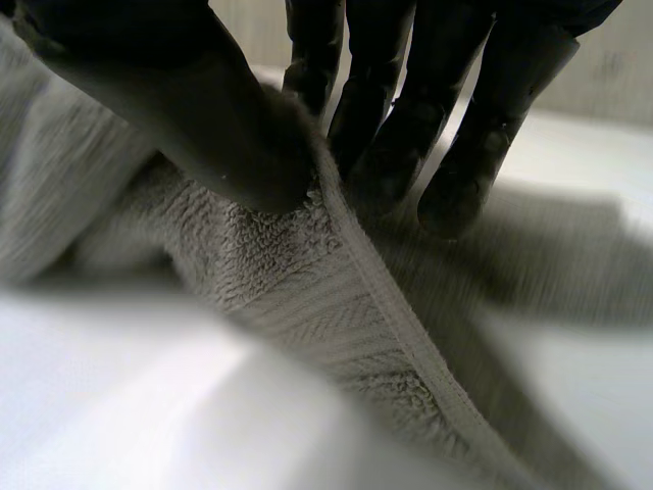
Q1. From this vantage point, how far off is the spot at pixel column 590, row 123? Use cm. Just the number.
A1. 54.0

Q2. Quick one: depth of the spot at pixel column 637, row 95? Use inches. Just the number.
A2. 20.3

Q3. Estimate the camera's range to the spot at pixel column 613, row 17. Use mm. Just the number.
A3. 498

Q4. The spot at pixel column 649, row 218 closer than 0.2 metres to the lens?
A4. nope

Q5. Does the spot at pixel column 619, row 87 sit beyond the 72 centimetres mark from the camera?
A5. nope

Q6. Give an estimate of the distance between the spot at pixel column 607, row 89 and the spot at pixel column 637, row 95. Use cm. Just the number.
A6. 3.4

